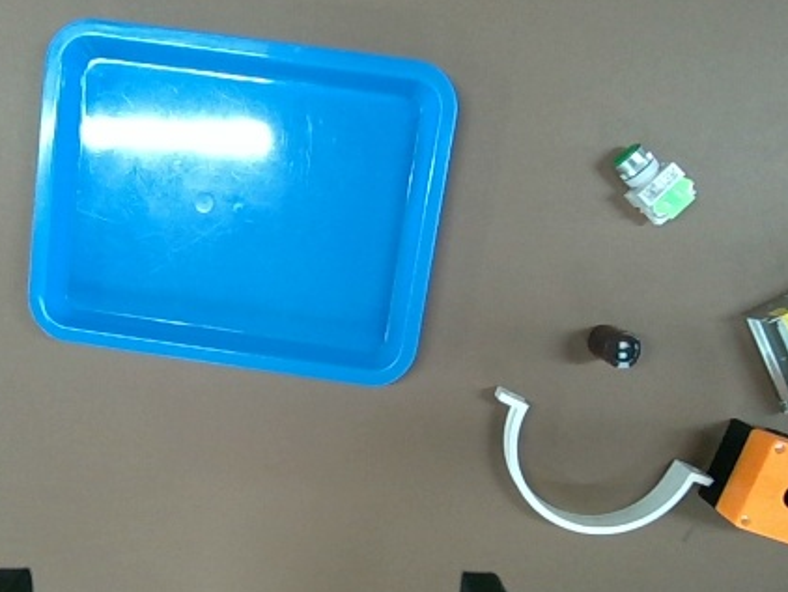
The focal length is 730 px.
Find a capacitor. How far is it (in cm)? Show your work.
Pixel: (613, 346)
Opposite edges: (588, 333), (638, 358)
Size in the image = sqrt((638 - 588)**2 + (358 - 333)**2) = 56 px
Physical size ~ 4.6 cm
Depth = focal length * physical size / size in the image = 730 * 4.6 / 56 = 60.0 cm
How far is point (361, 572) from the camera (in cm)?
66.5
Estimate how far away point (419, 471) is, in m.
0.646
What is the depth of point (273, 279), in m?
0.622
